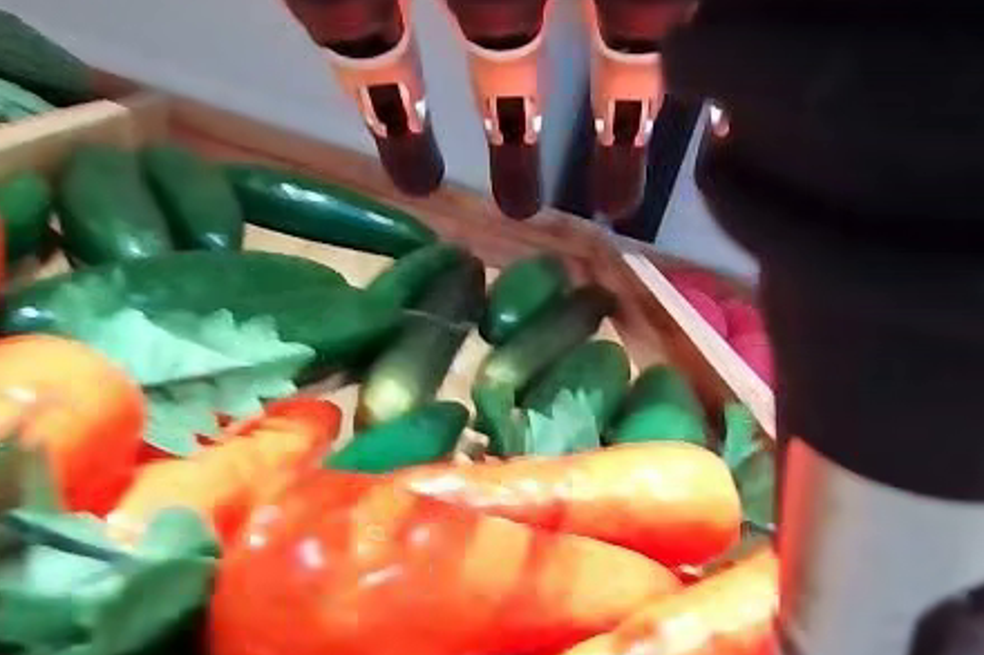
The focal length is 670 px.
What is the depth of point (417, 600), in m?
0.134
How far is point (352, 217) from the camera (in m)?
0.415
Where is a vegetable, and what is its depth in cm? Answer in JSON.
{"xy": [282, 200], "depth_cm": 40.5}
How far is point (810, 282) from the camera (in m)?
0.062
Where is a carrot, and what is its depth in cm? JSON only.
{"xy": [361, 584], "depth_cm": 13.0}
